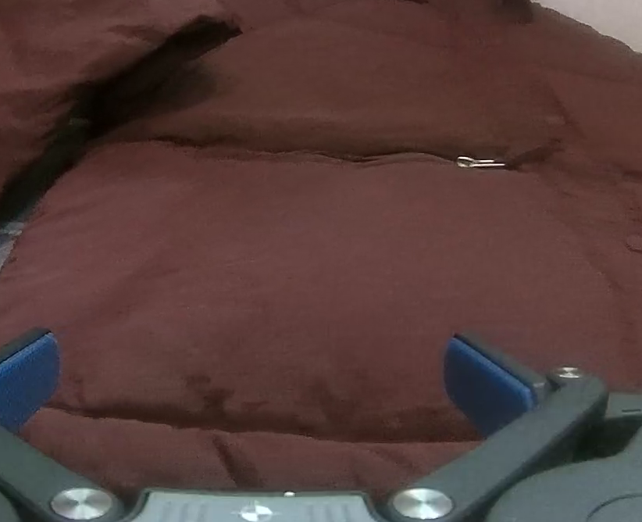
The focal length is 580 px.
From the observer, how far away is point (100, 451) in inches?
6.16

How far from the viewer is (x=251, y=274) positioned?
9.33 inches

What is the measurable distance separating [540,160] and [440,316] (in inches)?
7.51

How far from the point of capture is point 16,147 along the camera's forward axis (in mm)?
258

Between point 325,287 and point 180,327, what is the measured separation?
69mm

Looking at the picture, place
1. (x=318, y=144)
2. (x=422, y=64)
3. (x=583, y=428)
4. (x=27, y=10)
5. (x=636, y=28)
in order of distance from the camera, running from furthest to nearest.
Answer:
(x=636, y=28) > (x=422, y=64) > (x=318, y=144) > (x=27, y=10) > (x=583, y=428)

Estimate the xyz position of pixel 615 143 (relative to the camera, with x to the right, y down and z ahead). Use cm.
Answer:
(23.3, -8.5, 41.2)

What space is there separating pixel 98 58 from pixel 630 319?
0.983ft

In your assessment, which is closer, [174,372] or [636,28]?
[174,372]

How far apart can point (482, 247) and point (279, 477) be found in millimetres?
171

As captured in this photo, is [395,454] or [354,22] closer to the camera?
[395,454]

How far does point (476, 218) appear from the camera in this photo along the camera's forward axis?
306mm

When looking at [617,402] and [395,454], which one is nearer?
[617,402]

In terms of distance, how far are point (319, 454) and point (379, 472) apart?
0.060 ft

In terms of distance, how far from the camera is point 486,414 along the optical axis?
118mm

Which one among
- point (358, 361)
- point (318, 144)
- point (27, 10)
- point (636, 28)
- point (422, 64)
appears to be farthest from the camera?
point (636, 28)

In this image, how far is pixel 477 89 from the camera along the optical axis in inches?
17.58

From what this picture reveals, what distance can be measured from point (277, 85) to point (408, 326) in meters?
0.233

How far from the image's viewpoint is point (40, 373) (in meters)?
0.115

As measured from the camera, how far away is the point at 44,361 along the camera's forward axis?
0.383 feet

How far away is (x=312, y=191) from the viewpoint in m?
0.305

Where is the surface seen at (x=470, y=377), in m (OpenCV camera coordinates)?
(0.033, 0.026, 0.125)

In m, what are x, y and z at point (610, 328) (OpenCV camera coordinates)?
(0.139, 0.035, 0.255)
